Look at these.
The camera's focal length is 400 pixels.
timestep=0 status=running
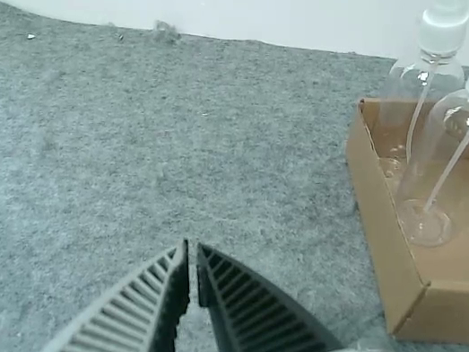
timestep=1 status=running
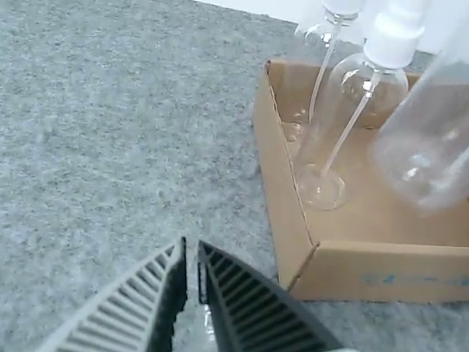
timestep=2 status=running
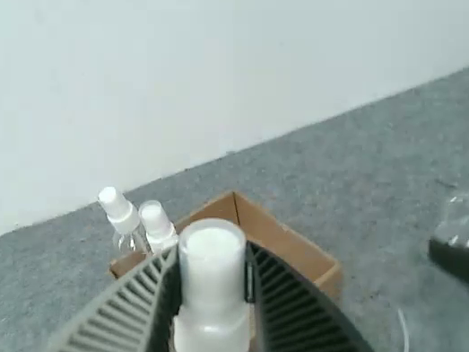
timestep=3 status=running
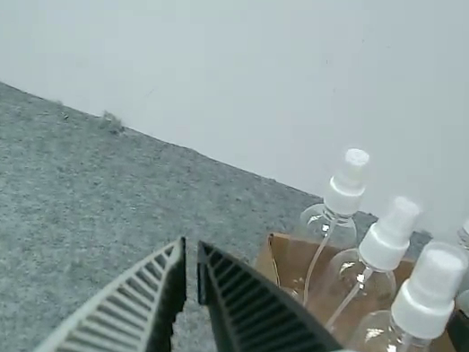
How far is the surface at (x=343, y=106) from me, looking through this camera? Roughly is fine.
49 centimetres
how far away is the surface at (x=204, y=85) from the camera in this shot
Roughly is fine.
50 centimetres
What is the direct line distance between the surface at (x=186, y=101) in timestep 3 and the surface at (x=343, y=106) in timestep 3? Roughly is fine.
19 centimetres
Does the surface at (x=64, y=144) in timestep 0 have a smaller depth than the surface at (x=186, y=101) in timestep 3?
yes
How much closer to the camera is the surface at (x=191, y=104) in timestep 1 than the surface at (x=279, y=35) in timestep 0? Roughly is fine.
15 centimetres
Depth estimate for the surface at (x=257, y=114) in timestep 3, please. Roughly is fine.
51 centimetres
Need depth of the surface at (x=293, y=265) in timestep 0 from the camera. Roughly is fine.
29 centimetres
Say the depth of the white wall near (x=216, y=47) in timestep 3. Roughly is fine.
47 centimetres
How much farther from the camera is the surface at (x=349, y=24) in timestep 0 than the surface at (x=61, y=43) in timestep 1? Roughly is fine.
9 centimetres
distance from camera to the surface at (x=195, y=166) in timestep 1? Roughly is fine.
33 centimetres
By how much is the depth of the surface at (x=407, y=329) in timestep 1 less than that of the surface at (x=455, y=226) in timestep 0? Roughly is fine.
4 centimetres
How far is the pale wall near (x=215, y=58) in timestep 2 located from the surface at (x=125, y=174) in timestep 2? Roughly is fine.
21 centimetres
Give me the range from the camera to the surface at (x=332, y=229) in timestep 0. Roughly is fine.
32 centimetres
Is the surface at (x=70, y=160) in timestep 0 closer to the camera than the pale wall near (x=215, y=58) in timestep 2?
yes
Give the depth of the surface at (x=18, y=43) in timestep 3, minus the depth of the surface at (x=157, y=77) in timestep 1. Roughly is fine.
12 centimetres
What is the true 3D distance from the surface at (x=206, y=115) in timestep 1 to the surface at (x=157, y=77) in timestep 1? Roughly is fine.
7 centimetres
